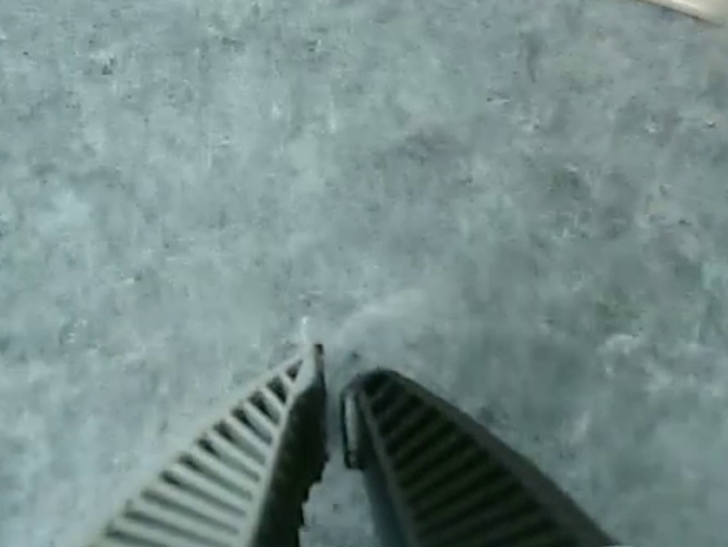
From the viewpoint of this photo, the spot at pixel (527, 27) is 7in away.
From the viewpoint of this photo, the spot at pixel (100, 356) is 6in away.
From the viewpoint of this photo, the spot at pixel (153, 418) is 6in away.
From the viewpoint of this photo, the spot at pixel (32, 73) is 7in away.
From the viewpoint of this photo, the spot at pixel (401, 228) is 7in away.
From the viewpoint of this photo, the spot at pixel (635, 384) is 6in away.
